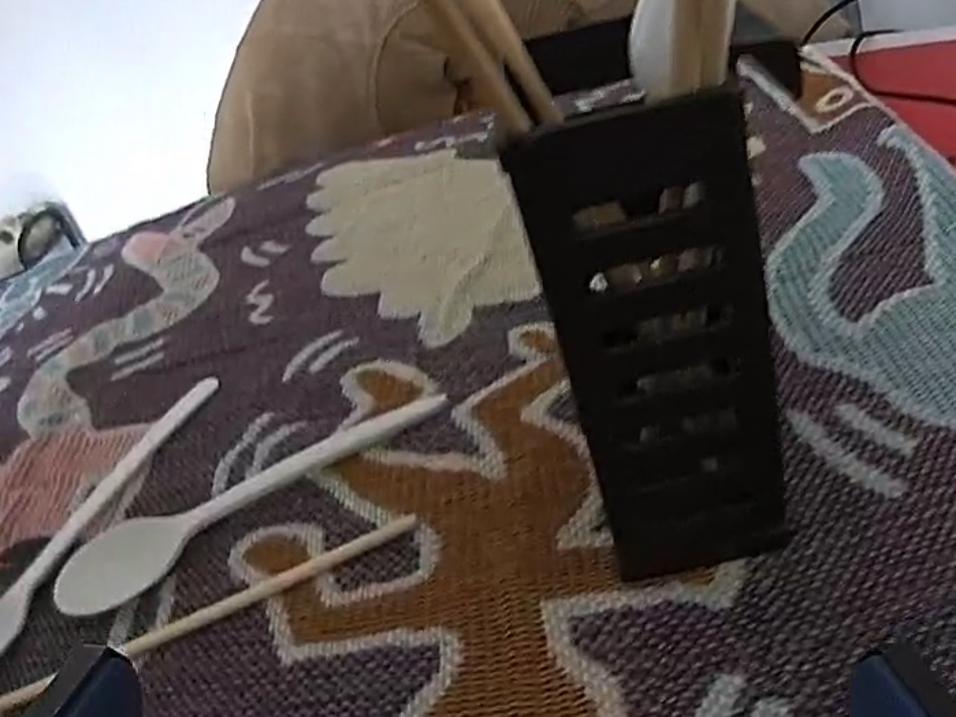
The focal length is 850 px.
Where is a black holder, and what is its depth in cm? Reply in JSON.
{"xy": [640, 215], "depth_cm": 15.7}
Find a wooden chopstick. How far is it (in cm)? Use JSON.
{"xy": [458, 37], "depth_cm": 13.5}
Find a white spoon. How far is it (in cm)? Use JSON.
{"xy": [131, 556], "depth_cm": 27.2}
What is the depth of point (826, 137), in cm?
37.4
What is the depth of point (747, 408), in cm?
18.3
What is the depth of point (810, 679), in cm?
17.8
